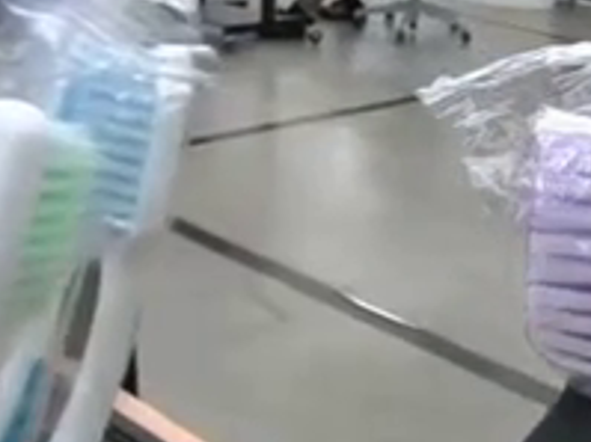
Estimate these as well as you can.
Estimate how far from the lens the wrapped purple toothbrush at (577, 250) is. Use m. Number only.
=> 0.10
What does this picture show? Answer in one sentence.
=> Close-up toothbrushes with green, blue and purple bristles, some covered in clear plastic wrap, are seen in front of a shiny grey floor with dark lines and wheeled furniture bases in the background.
